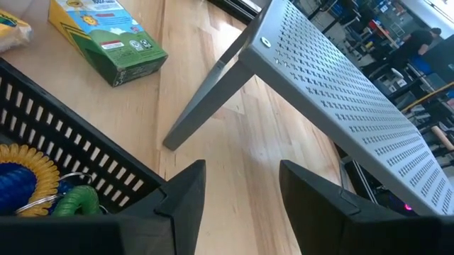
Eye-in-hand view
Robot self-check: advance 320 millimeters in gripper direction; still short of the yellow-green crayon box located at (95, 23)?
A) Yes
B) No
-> B)
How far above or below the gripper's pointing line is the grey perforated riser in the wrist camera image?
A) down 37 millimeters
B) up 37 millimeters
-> B)
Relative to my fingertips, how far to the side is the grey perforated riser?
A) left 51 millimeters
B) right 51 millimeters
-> B)
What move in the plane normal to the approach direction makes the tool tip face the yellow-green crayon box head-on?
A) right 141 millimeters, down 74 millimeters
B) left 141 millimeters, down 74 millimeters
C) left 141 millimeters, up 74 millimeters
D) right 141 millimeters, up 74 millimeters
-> C)
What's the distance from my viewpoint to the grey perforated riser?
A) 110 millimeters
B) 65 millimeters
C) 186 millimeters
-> C)
